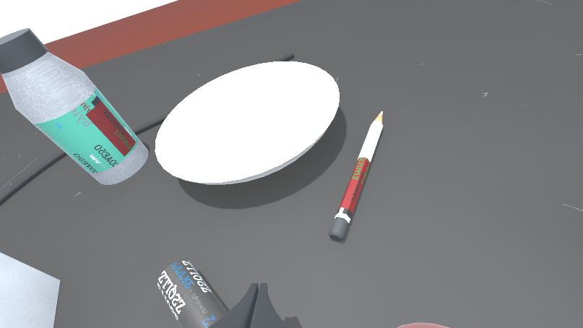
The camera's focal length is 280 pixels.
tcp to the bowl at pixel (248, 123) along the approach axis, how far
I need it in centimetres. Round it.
Around 14 centimetres
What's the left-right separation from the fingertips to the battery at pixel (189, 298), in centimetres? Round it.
Left: 3 centimetres
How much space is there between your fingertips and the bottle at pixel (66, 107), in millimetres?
Around 174 millimetres
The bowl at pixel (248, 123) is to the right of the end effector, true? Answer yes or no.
No
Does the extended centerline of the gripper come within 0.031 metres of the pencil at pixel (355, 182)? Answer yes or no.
No
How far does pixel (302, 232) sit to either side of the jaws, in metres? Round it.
Right: 0.02 metres
